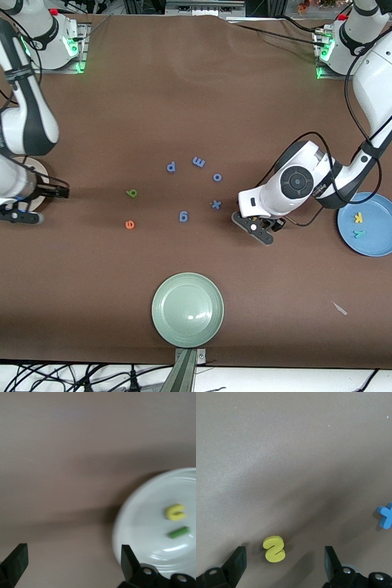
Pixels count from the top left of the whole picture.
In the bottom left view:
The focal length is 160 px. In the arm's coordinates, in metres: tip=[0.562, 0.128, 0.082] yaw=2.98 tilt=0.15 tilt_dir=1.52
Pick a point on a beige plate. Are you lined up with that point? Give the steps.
Beige plate: pixel (146, 526)
Going straight down, the gripper lands at: (77, 514)
Offset right in the image: about 0.110 m
Offset up in the image: about -0.022 m
Image right, in the arm's axes = (cos(yaw), sin(yaw)) = (cos(2.98), sin(2.98)) = (-0.987, 0.161)
Image up, in the arm's axes = (-sin(yaw), cos(yaw)) = (-0.161, -0.987)
Move = offset right * image right + offset up * image up = 0.110 * (-0.987, 0.161) + (-0.022) * (-0.161, -0.987) = (-0.105, 0.039) m
Goal = tip + move = (0.562, 0.128) + (-0.105, 0.039) = (0.457, 0.167) m
Length of the move = sqrt((-0.105)^2 + 0.039^2) = 0.112 m
Lined up (within 0.02 m)? 0.112 >= 0.02, so no
